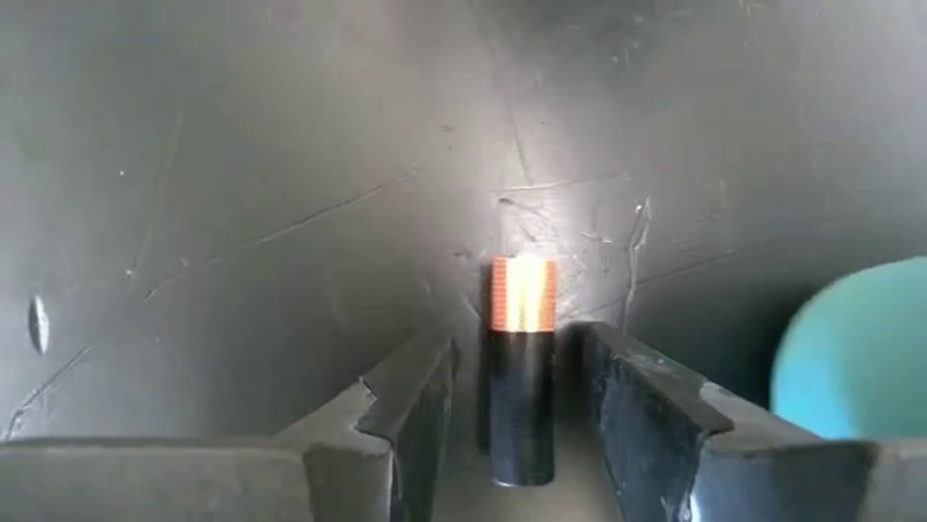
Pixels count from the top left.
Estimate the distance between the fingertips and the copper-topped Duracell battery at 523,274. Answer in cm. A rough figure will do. Around 2 centimeters.
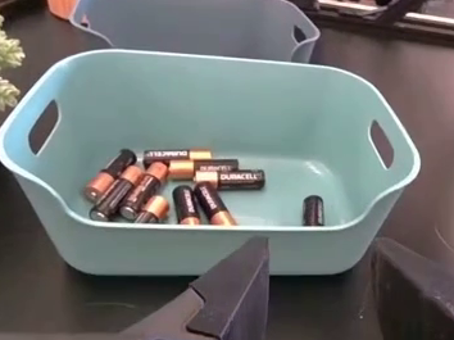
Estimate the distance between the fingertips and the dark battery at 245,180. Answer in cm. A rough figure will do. Around 22 centimeters.
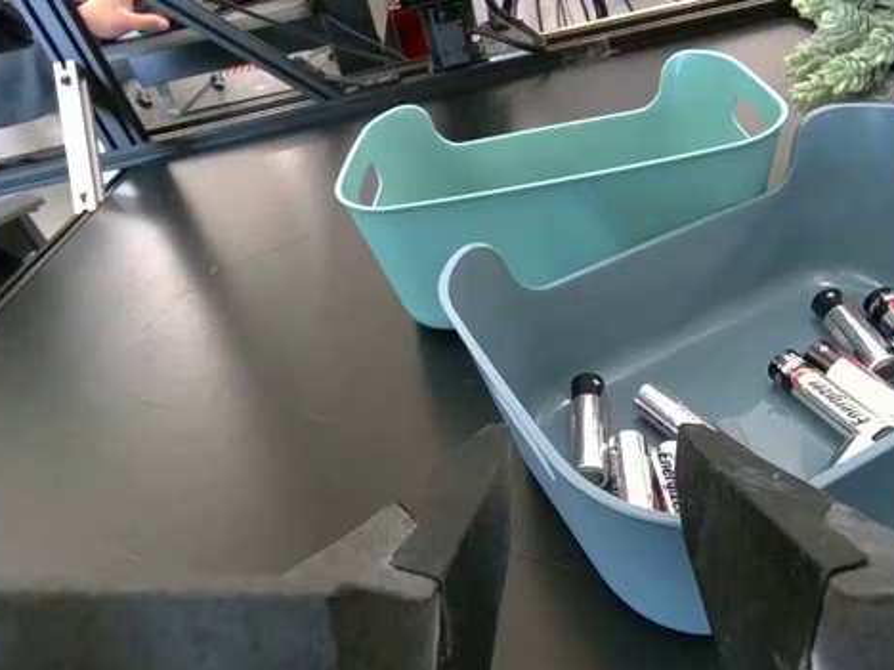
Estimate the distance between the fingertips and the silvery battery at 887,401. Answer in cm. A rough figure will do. Around 16 centimeters.
